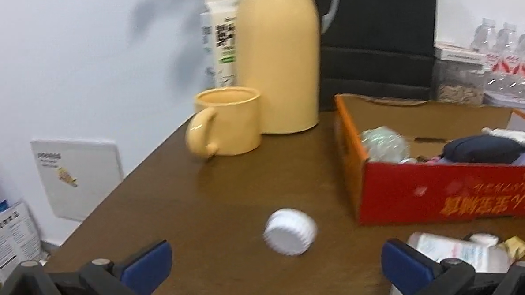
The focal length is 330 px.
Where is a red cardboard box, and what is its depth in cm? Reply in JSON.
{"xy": [474, 195], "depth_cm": 28.8}
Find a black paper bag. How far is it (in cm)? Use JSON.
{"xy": [376, 25], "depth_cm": 57.3}
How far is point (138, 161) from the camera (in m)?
0.924
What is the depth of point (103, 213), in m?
0.332
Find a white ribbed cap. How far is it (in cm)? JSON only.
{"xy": [290, 232], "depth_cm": 26.0}
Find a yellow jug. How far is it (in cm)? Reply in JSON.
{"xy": [276, 55], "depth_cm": 47.7}
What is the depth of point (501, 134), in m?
0.354
